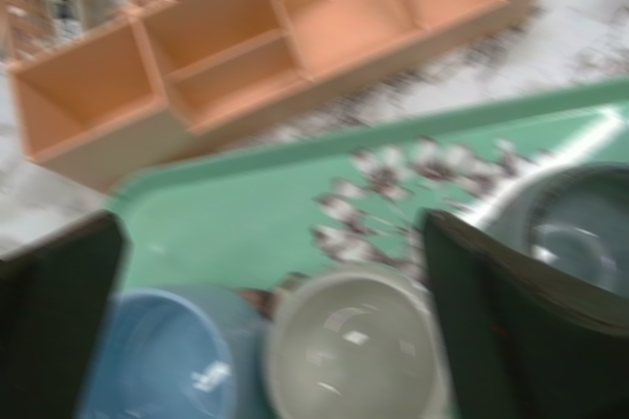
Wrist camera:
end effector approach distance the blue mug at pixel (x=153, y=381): 0.6 in.
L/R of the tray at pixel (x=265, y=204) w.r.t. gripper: Left.
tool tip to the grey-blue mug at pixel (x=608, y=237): 8.8 in.
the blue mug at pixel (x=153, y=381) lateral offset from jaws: Left 3.2 in.
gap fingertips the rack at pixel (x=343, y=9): 9.3 in.
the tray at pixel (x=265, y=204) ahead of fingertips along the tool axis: 4.4 in.
